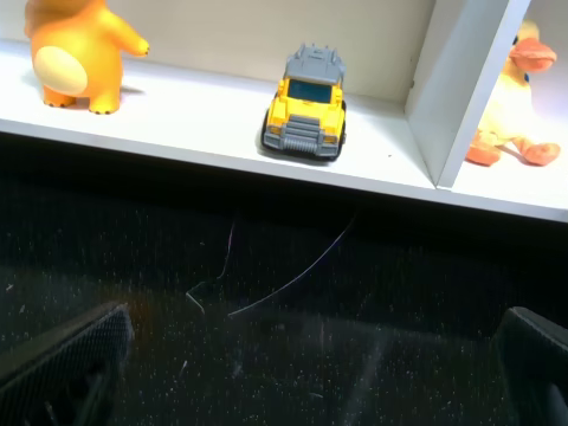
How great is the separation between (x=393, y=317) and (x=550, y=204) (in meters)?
0.146

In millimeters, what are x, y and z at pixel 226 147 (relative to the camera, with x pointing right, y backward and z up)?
(-44, -299, 51)

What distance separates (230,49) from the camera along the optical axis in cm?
43.7

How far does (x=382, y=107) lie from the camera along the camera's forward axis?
42.5 centimetres

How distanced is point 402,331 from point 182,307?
0.169 metres

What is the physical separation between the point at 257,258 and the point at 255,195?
10.2cm

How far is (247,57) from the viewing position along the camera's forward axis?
44.0 centimetres

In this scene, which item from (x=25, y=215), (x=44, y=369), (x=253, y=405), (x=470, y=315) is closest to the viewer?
(x=44, y=369)

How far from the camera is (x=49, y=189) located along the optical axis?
389 mm

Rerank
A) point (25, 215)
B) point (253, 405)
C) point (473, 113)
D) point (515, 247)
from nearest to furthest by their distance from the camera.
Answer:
point (253, 405) < point (473, 113) < point (25, 215) < point (515, 247)

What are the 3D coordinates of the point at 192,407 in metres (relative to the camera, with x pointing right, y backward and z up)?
(-0.054, -0.227, -0.115)

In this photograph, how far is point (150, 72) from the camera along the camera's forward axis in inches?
16.84

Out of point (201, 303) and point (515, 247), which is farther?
point (515, 247)

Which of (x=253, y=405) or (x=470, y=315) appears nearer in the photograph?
(x=253, y=405)

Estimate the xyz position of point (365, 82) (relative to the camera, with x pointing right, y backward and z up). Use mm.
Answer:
(93, -438, 150)

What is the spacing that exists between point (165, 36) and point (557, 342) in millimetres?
469

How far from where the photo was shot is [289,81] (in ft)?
0.927

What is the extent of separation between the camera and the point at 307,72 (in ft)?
0.913

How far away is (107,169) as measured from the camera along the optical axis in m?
0.432

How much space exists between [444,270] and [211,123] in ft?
0.829

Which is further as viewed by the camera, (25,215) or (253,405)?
(25,215)

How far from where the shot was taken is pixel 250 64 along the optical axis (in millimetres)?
444

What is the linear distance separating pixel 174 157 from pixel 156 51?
22.1 centimetres
